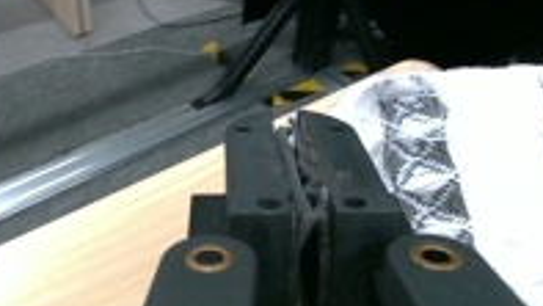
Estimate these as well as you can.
Need the camera-distance difference: the surface at column 141, row 191 minus the cloth near column 505, row 153. (Unit: millimetres) -> approx. 338 mm
How far is the surface at column 238, row 75 from me, looking through this camera? (Unit: millimetres) -> approx. 1468 mm
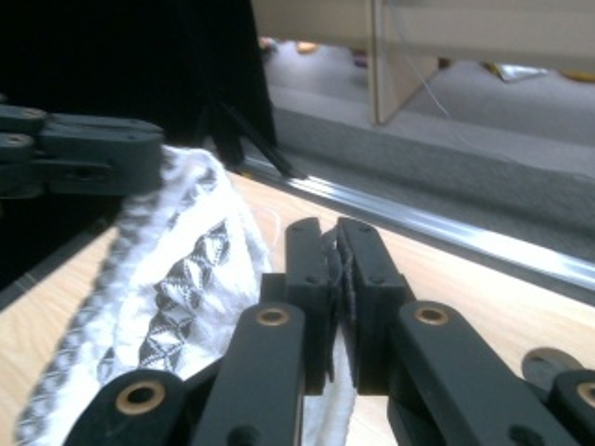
Need the camera-distance difference: the surface at column 515, row 82 minus the cloth near column 175, row 270. (Unit: millimetres) -> approx. 1716 mm
How far is the surface at column 512, row 264 from me, looking through this camera? (Unit: millimetres) -> approx. 1176 mm
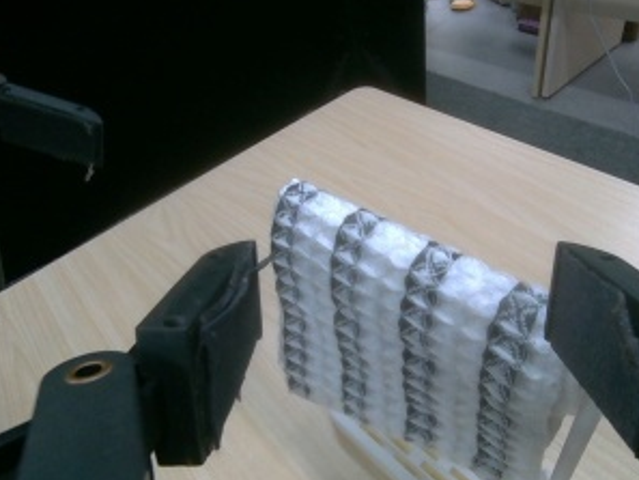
Need the camera-distance difference: the surface at column 439, row 455 minus the cloth near column 379, row 293. (Unit: millimetres) -> approx. 42 mm
How far is the surface at column 510, row 147 from me, looking through this camera? (Unit: millimetres) -> approx. 514 mm
